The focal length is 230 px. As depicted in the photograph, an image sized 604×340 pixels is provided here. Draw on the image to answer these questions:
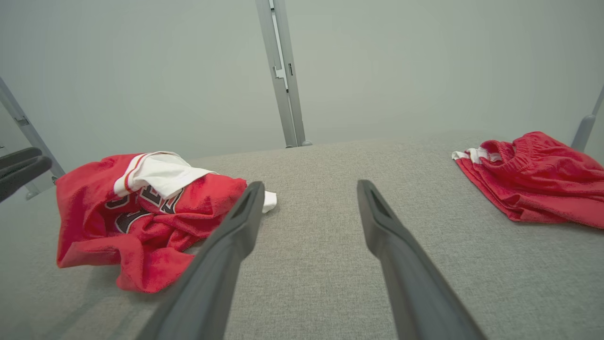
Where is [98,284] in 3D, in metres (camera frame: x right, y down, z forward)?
(-0.224, 0.128, 0.248)

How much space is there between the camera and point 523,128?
2.482 ft

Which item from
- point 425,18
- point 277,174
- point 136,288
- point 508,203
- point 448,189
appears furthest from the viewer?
point 425,18

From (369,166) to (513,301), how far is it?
0.234m

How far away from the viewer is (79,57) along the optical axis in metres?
0.727

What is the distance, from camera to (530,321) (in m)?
0.163

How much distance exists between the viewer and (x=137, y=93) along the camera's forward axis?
2.553 ft

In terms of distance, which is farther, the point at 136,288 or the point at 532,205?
the point at 532,205

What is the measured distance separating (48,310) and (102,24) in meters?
0.817

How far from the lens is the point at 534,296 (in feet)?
0.579

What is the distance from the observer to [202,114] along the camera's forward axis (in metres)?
0.804

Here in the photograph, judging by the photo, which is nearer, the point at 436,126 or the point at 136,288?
the point at 136,288

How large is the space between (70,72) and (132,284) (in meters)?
0.938

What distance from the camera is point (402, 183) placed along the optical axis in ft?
1.053

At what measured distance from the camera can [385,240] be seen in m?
0.078

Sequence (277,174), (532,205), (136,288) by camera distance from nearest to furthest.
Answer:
(136,288) → (532,205) → (277,174)

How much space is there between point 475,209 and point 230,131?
0.746 m

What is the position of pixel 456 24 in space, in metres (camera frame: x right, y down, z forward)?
(0.436, -0.404, 0.635)

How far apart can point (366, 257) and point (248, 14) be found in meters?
0.710

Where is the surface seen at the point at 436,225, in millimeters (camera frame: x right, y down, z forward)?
(147, 62, 250)

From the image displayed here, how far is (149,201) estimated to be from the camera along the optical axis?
26.9 cm

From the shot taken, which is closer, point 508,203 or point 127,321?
point 127,321

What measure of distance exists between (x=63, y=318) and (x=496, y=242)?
0.441m
